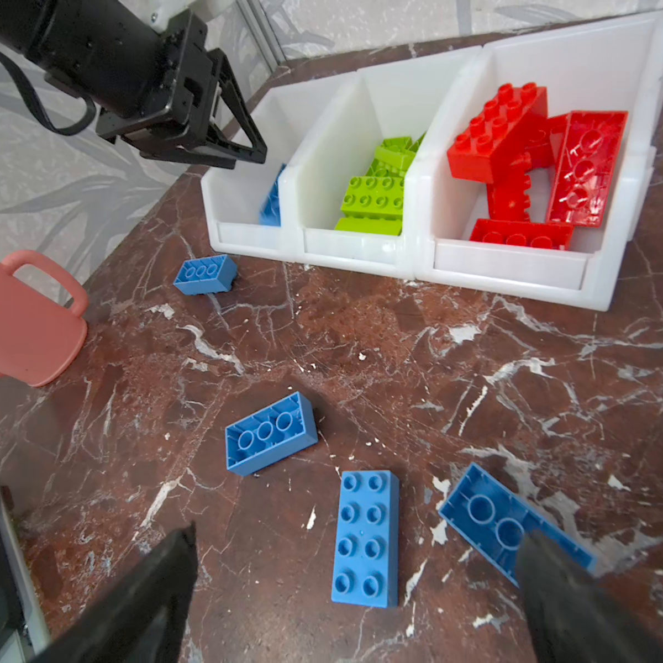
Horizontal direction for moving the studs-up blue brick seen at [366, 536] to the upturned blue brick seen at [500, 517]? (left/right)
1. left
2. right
2.

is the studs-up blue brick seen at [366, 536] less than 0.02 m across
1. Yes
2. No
2.

